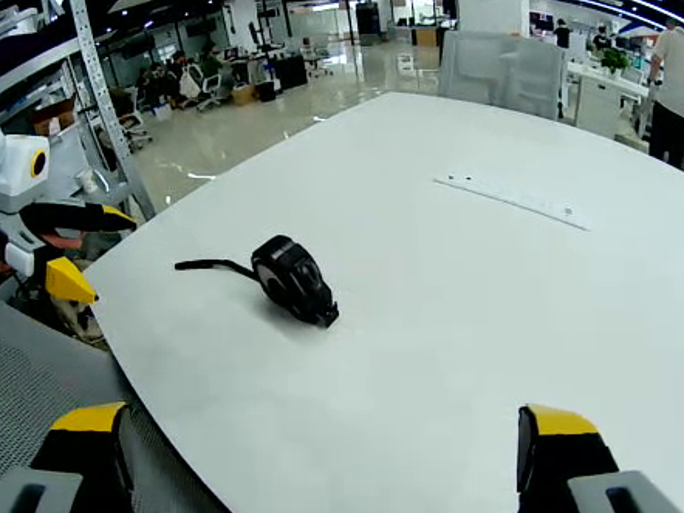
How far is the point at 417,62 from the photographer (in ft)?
16.11

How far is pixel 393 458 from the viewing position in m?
0.24

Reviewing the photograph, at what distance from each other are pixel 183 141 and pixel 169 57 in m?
2.67

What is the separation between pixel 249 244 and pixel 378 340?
260 mm

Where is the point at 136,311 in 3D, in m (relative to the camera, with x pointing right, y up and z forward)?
(-0.297, -0.081, 0.407)

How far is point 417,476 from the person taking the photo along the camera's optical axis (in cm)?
22.7

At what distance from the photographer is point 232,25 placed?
192.99 inches

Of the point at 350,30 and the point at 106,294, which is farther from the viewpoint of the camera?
the point at 350,30

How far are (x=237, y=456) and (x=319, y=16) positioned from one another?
277.07 inches

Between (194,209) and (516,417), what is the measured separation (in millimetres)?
634

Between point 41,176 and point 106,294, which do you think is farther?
point 106,294

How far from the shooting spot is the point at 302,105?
3939 millimetres

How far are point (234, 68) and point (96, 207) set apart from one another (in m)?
5.42

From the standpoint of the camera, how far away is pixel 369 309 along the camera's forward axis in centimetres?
37.4

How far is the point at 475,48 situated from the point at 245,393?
4.068ft

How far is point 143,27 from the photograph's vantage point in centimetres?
435.9

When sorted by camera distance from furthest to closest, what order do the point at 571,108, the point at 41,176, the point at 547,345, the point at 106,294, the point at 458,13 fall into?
the point at 458,13 > the point at 571,108 > the point at 106,294 > the point at 547,345 > the point at 41,176

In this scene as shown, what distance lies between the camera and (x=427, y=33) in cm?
516.6

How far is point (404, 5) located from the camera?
16.558 ft

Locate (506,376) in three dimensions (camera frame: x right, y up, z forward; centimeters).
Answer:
(16.8, -11.9, 28.7)

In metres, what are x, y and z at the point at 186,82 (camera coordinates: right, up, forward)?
(-2.541, 2.940, 4.491)

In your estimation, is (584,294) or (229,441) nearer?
(229,441)

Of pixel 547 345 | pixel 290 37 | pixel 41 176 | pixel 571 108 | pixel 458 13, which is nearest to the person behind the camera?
pixel 41 176
